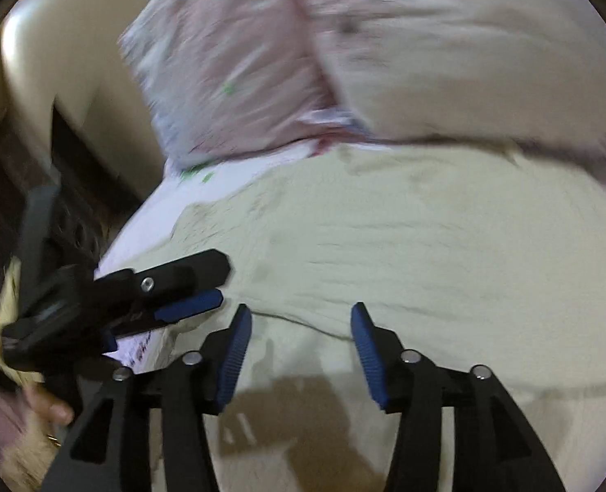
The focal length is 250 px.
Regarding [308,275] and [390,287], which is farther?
[308,275]

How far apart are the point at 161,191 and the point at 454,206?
56.0cm

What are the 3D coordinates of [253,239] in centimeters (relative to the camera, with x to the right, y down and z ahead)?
(-5.1, -0.6, 25.5)

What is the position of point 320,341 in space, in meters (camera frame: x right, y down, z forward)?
(0.012, 0.064, 0.160)

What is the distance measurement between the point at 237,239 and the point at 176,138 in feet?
0.905

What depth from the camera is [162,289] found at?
95 mm

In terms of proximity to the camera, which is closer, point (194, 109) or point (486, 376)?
point (486, 376)

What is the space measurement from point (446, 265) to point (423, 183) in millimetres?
91

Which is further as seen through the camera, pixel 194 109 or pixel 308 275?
pixel 194 109

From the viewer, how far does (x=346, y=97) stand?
0.235 meters

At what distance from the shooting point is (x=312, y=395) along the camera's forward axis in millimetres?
138

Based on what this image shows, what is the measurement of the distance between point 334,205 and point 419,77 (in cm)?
14.9

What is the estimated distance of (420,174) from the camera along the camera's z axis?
0.716 feet

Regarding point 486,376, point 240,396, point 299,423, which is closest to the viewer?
point 486,376

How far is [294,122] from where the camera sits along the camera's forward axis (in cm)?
31.1

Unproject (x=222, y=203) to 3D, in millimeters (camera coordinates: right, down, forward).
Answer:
(-111, -60, 333)

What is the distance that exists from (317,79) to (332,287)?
27.2cm

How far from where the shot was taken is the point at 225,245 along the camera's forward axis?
0.268 m

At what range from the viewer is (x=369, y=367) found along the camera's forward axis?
0.085m

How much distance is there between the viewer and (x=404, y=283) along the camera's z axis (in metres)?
0.162

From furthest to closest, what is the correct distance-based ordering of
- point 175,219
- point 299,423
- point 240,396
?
point 175,219
point 240,396
point 299,423

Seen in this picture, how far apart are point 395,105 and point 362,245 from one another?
5.61 inches

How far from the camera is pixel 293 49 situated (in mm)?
244
